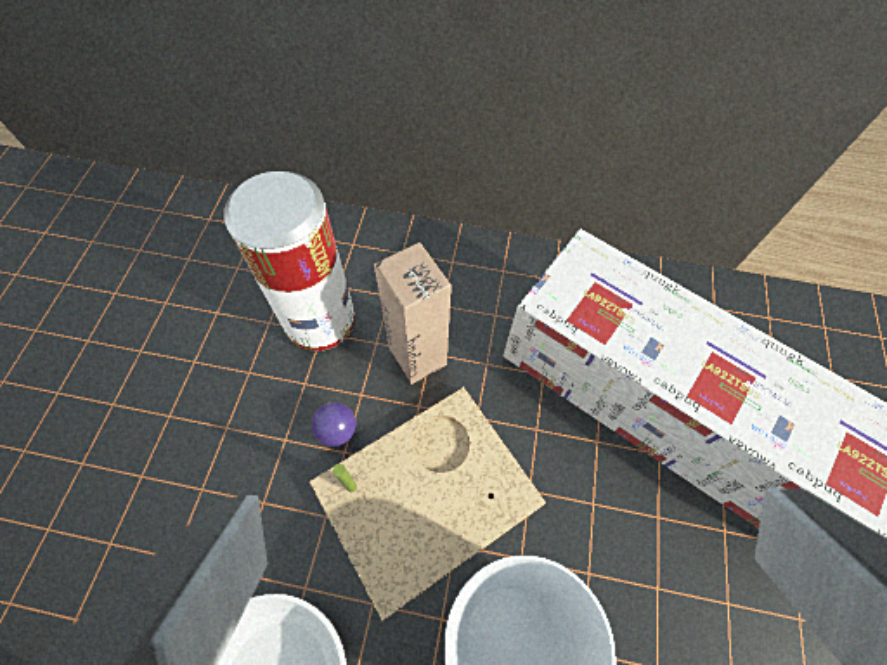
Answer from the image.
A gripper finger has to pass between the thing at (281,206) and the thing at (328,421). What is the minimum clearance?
5 cm
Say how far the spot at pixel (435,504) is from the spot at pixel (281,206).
20 cm
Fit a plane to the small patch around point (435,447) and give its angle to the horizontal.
0°
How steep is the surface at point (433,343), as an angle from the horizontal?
90°
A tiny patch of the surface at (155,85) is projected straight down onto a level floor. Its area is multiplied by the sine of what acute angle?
0°
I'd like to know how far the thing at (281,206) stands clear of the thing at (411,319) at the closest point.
3 cm
